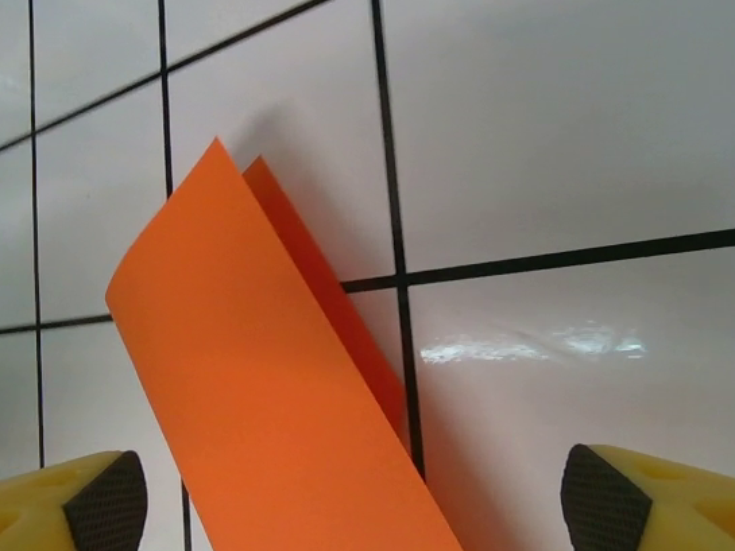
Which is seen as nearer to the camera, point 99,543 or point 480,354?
point 99,543

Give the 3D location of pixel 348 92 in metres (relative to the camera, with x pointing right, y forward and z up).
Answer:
(-0.006, 0.175, 0.060)

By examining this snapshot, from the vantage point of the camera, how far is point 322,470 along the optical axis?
0.507ft

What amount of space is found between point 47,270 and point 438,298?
0.667ft

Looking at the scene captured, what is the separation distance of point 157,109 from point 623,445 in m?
0.208

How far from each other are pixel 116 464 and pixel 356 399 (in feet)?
0.248

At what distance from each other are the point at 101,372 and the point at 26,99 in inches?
6.09

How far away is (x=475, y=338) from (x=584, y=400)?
0.032 metres

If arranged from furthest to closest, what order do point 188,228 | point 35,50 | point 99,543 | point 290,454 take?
point 35,50, point 188,228, point 290,454, point 99,543

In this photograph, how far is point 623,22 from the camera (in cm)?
13.7

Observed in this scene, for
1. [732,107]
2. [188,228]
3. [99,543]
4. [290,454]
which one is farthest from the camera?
[188,228]

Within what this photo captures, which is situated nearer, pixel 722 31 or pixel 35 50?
pixel 722 31

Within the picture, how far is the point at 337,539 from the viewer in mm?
152

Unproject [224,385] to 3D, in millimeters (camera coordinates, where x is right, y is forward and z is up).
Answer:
(-48, 175, -37)

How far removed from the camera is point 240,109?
0.198 metres

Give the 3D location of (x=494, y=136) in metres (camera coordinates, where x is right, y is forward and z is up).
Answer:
(0.035, 0.152, 0.039)

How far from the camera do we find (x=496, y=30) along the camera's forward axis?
15.3 centimetres

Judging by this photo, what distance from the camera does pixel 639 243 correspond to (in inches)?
5.25

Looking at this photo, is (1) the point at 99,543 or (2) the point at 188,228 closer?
(1) the point at 99,543

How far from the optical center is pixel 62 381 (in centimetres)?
24.4

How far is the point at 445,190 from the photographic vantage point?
15.8 centimetres

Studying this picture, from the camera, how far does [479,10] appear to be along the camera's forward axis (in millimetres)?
156
